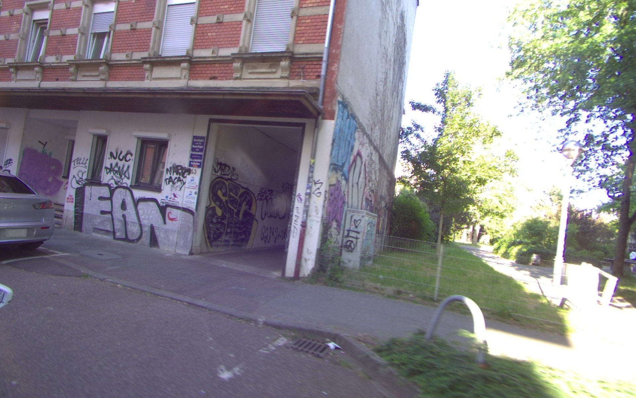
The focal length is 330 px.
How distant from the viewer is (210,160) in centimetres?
830

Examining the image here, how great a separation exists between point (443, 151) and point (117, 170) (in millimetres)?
12454

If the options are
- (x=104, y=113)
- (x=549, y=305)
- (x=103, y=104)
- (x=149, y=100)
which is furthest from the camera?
(x=104, y=113)

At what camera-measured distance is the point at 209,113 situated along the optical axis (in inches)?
313

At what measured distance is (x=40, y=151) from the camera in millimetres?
10989

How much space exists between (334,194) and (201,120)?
3835mm

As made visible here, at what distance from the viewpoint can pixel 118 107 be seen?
337 inches

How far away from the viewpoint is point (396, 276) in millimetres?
7546

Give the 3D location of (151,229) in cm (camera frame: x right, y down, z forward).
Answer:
(-436, 54, 847)

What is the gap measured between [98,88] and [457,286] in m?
11.2

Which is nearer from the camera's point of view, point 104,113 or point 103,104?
point 103,104

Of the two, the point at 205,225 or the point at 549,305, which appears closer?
the point at 549,305

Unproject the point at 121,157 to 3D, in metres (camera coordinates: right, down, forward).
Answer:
(-5.48, -1.35, 9.04)

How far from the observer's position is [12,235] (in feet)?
18.2

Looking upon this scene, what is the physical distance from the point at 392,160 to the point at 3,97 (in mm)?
14640

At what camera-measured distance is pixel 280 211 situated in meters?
12.5

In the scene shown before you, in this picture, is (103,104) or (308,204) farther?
(103,104)

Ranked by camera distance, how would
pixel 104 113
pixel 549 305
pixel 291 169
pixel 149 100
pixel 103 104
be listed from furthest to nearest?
pixel 291 169
pixel 104 113
pixel 103 104
pixel 149 100
pixel 549 305

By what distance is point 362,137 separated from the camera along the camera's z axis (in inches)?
376

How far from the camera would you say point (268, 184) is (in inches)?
445

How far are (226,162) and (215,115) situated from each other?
1.39 metres

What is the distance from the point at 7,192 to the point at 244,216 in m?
5.42

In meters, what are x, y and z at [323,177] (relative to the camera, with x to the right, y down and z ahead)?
(0.09, -0.64, 7.11)
